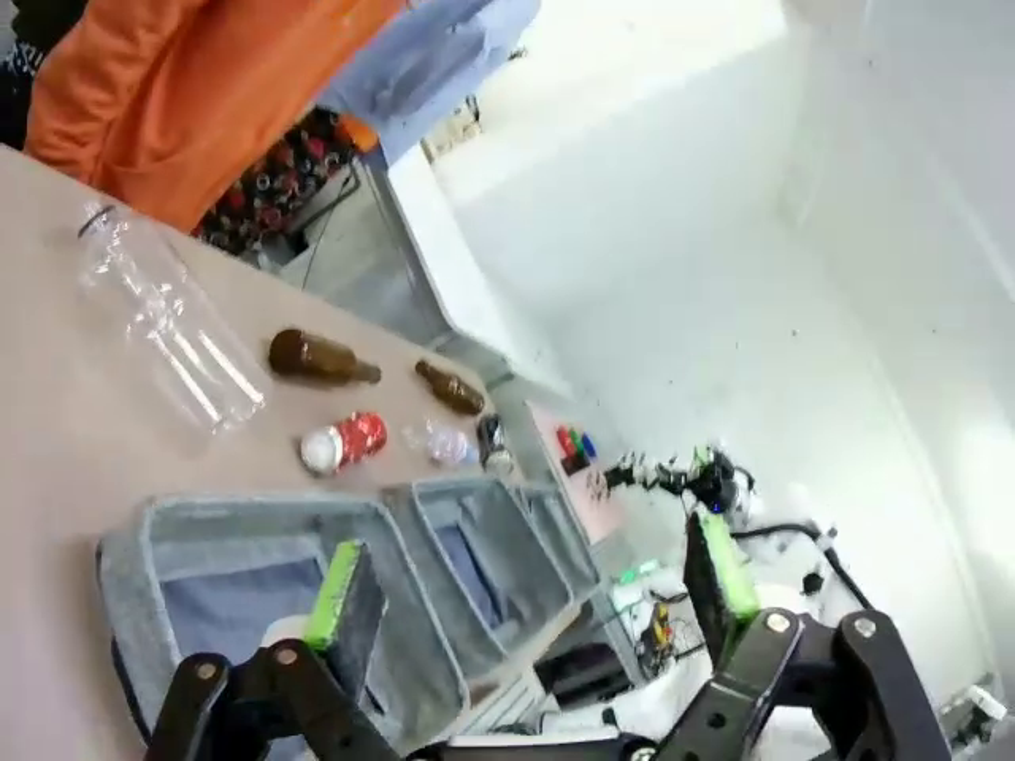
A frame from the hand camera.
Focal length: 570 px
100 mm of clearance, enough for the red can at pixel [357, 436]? yes
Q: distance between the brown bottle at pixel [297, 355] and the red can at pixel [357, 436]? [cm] 11.4 cm
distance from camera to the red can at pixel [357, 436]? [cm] 63.3 cm
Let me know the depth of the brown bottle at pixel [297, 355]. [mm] 603 mm
